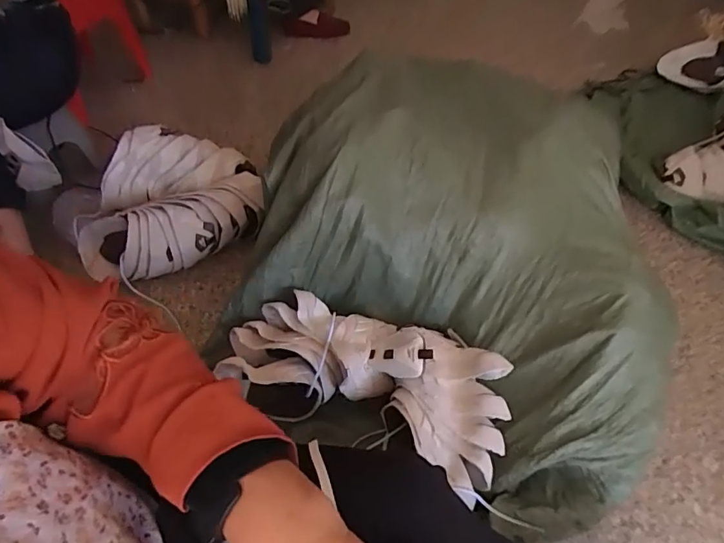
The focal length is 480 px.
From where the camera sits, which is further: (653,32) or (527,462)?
(653,32)

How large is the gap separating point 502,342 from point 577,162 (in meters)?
0.326

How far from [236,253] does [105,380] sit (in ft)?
2.538

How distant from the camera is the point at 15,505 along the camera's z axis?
20.6 cm

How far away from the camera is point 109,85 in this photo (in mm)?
1300

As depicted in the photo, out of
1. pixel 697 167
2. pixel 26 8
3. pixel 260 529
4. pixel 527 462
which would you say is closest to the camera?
pixel 260 529

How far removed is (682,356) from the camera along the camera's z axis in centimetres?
95.7

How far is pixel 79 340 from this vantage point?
278mm

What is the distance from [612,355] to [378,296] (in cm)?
37.3

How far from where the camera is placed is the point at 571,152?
83.5cm

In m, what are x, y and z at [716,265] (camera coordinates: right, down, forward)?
(0.753, -0.013, 1.095)

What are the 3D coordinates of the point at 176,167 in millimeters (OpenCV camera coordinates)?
(-406, -227, 1031)

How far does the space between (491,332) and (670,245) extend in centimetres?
57.4

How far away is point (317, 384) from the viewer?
776 millimetres

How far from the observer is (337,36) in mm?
1517

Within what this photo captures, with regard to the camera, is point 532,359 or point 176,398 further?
point 532,359

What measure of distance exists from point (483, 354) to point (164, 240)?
2.092 ft

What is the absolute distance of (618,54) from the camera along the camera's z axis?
5.148 ft

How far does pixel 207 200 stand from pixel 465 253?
1.761 ft

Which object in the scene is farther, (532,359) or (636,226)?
(636,226)

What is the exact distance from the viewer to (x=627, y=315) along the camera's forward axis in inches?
29.33

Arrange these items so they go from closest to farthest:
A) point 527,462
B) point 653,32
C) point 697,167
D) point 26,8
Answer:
point 527,462, point 26,8, point 697,167, point 653,32

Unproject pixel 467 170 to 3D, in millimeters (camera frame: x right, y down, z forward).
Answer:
(171, -166, 812)
